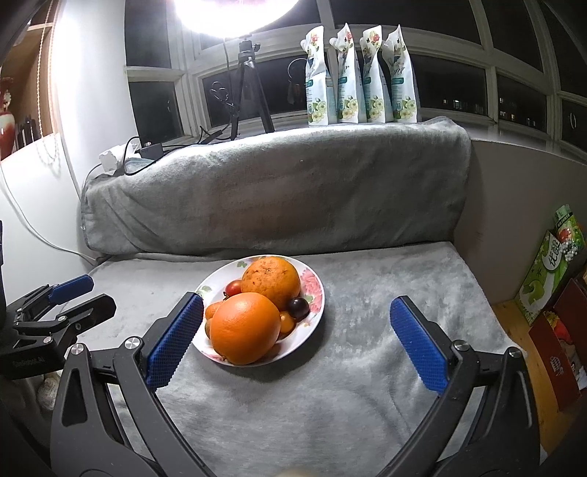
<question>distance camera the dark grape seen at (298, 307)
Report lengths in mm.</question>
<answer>247 millimetres</answer>
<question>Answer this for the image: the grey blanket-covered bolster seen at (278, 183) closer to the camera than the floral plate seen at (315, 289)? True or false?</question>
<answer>false</answer>
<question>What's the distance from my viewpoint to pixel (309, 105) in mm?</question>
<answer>428 millimetres</answer>
